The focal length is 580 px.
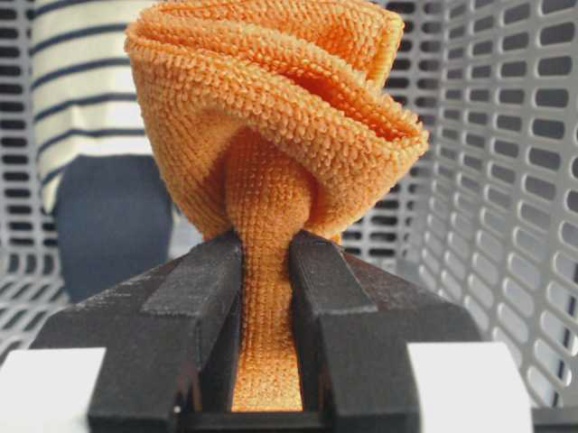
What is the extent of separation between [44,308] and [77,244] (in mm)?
83

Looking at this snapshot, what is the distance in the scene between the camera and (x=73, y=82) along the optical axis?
0.289 m

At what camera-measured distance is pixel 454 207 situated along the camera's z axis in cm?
36.9

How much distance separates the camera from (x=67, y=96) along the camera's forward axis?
0.959ft

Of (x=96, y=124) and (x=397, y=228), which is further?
(x=397, y=228)

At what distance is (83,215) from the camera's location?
0.312 meters

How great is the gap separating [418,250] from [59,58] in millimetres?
273

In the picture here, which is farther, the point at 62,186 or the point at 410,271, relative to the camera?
the point at 410,271

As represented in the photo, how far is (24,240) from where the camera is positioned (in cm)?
41.1

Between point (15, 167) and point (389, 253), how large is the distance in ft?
0.903

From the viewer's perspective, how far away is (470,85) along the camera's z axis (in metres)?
0.337

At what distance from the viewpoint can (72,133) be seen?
0.296 metres

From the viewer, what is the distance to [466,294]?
14.06 inches

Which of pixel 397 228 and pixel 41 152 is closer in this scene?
pixel 41 152

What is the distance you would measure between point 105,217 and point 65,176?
30 millimetres

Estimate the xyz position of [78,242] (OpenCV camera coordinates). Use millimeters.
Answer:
(-111, 16, 317)

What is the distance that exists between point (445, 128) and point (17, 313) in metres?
0.305

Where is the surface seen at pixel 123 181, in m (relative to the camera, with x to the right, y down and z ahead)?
(-0.083, -0.017, 0.308)

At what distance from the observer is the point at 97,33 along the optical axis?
0.925 feet

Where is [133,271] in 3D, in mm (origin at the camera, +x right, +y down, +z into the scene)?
(-82, 33, 322)
